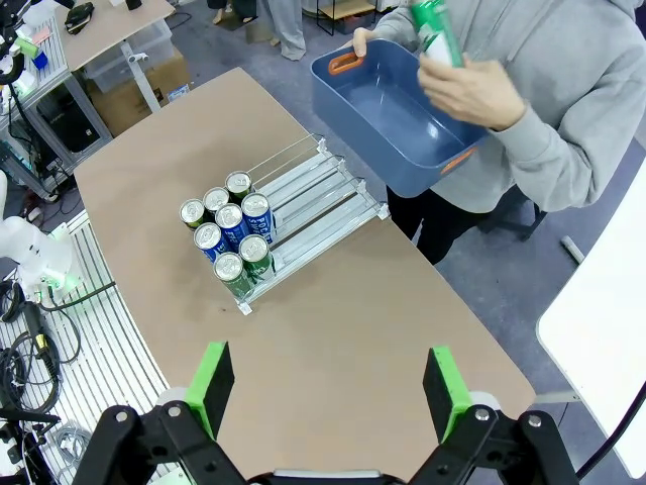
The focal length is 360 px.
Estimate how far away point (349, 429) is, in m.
0.638
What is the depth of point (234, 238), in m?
0.675
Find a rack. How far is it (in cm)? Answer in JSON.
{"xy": [319, 204], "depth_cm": 81.1}
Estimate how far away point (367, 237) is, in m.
0.785
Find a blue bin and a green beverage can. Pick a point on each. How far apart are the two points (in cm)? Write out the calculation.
Blue bin: at (370, 100), depth ≈ 66.9 cm
Green beverage can: at (256, 257), depth ≈ 62.0 cm
Difference across the image ≈ 37.0 cm
Depth difference = 66.9 − 62.0 = 4.9 cm
Total distance = √(difference across the image² + depth difference²) = √(37.0² + 4.9²) = 37.3 cm
